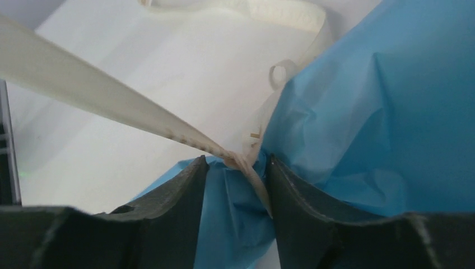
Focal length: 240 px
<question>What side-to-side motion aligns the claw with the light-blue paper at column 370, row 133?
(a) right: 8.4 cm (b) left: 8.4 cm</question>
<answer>a</answer>
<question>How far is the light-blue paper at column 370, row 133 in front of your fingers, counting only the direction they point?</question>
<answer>1.5 cm</answer>
